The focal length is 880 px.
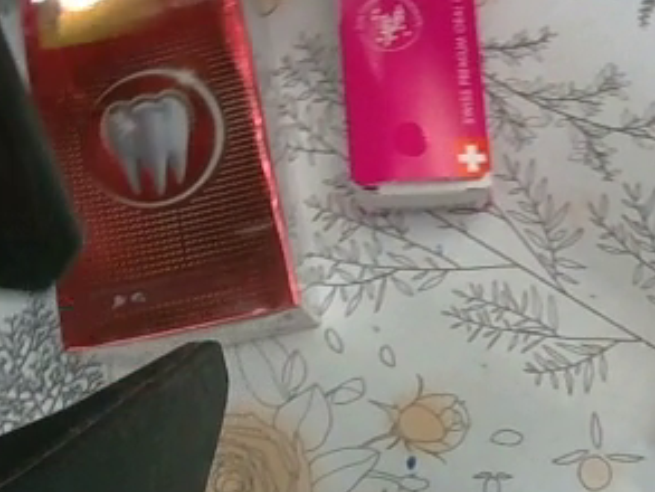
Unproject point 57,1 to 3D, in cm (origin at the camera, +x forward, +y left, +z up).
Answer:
(23.3, 6.7, 6.1)

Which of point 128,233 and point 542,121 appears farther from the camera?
point 542,121

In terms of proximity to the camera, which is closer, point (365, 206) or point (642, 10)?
point (365, 206)

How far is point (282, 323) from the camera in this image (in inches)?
8.94

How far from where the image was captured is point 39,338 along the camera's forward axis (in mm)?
258

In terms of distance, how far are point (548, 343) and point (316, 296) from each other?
6.6cm

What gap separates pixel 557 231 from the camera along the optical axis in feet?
0.80

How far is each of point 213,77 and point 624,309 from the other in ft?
0.41

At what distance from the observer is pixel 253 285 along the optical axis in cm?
21.1

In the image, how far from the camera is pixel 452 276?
0.25m

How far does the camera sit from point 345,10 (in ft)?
0.74

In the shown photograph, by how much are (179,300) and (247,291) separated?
0.052ft

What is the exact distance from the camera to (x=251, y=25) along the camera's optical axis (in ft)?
0.88

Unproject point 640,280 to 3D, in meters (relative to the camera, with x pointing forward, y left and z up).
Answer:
(0.238, -0.088, -0.010)

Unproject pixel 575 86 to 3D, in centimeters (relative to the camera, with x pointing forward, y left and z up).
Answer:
(25.1, -7.3, 4.7)

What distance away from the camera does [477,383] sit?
239mm

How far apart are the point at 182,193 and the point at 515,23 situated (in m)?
0.11

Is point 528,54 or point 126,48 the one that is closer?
point 126,48

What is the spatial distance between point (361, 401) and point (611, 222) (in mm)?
87

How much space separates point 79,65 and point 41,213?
115mm

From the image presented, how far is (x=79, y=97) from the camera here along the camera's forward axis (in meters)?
0.23
